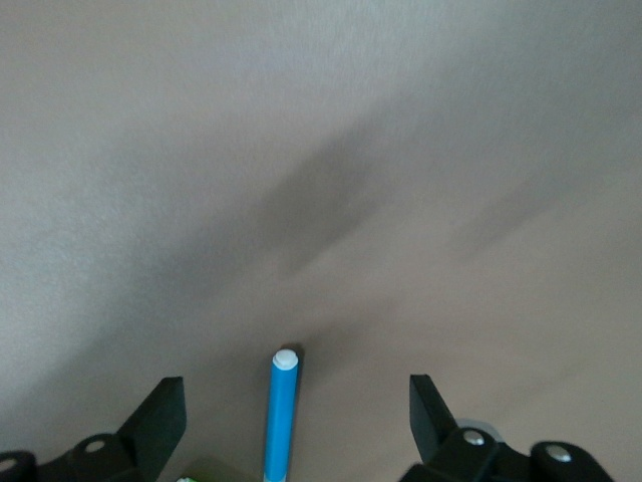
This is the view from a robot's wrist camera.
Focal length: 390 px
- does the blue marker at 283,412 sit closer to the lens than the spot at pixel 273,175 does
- no
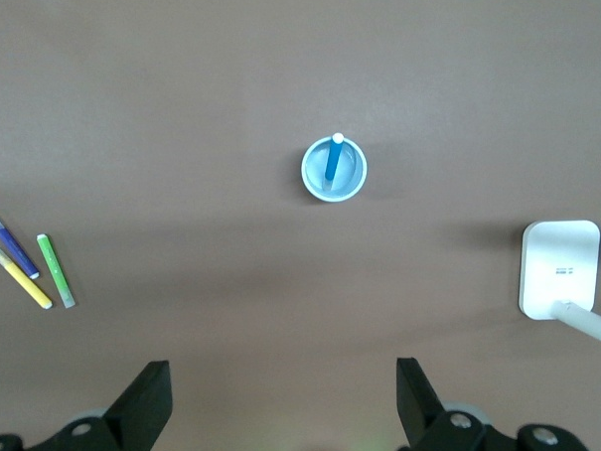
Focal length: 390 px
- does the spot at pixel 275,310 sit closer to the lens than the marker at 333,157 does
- no
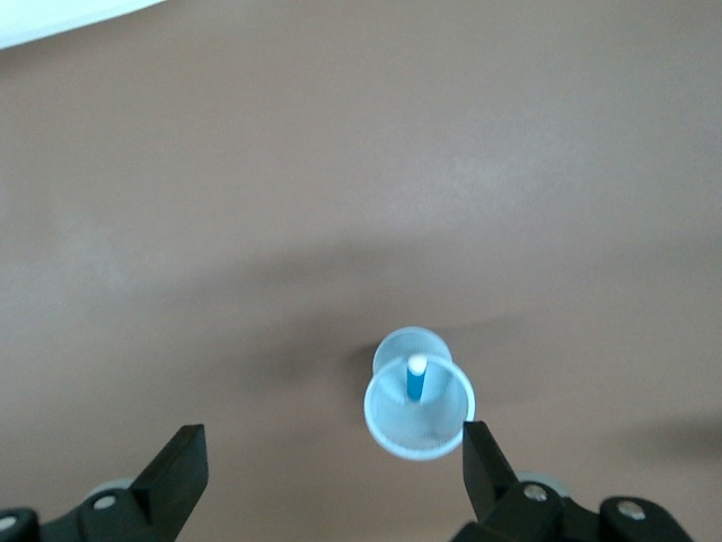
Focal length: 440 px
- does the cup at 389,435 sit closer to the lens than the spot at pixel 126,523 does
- no
